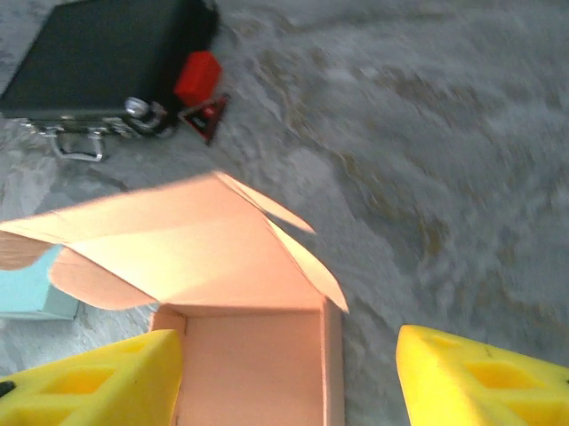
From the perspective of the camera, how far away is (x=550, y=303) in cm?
22.7

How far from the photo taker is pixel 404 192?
0.292 meters

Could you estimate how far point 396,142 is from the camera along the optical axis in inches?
12.29

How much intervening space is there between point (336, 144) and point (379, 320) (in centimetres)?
16.7

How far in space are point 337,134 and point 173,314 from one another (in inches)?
8.91

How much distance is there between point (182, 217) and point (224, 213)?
0.024 metres

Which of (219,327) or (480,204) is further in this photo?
(219,327)

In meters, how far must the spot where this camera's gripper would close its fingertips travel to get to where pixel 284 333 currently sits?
0.202

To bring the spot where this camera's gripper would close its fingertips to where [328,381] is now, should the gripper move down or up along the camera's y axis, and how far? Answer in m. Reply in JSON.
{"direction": "down", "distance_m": 0.075}

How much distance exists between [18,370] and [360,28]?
0.534m

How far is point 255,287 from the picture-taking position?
0.247 metres

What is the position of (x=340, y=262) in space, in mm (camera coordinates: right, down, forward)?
(45, 41, 291)

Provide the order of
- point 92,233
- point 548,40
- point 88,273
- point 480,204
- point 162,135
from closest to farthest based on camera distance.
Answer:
point 92,233 → point 88,273 → point 480,204 → point 548,40 → point 162,135

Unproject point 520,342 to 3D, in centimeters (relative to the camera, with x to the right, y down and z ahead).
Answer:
(15.4, 8.5, 22.5)

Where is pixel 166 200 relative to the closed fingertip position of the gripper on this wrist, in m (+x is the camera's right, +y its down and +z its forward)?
(-0.059, -0.042, 0.074)

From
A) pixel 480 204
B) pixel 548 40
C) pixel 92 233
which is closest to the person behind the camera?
pixel 92 233

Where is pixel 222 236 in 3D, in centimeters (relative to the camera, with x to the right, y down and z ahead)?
(-3.5, 1.3, 19.4)

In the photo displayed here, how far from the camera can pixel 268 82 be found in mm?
401

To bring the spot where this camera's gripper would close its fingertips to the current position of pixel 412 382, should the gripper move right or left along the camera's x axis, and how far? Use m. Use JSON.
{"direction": "right", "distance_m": 0.030}

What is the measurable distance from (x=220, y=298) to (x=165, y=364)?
19.1cm

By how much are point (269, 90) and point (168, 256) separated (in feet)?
0.815

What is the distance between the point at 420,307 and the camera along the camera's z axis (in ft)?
0.837

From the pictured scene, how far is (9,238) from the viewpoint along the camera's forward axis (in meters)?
0.197

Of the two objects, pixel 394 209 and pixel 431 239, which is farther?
pixel 394 209

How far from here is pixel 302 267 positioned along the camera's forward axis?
0.703 ft

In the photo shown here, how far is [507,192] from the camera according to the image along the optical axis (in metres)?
0.262
